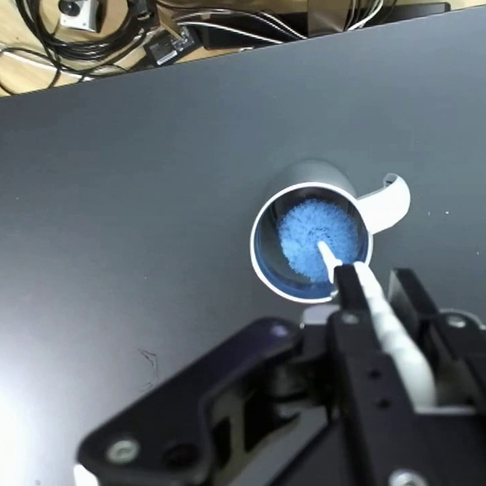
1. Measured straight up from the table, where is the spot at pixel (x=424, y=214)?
Approx. 0 mm
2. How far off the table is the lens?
Approx. 565 mm
